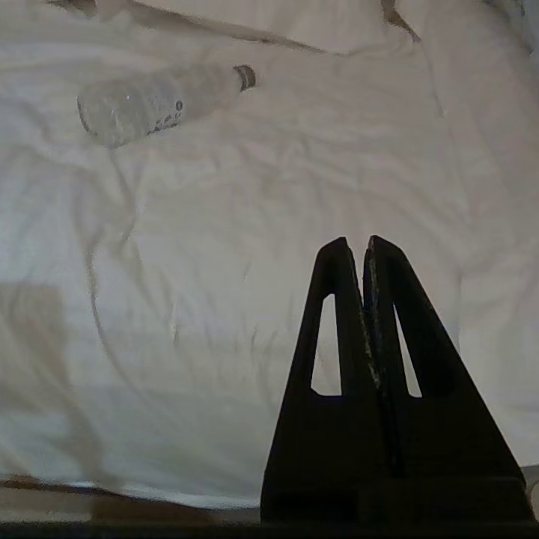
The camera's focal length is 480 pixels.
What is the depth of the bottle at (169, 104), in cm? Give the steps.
Actual size ≈ 6.6 cm
Edge pixels: (161, 69), (174, 126)
Size in the image = √((174 − 161)² + (126 − 69)²) = 58 px
Depth = focal length × actual size / size in the image = 480 × 6.6 / 58 = 54.6 cm
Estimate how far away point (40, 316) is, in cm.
36.6
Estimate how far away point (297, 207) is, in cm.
42.7
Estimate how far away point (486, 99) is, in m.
0.50
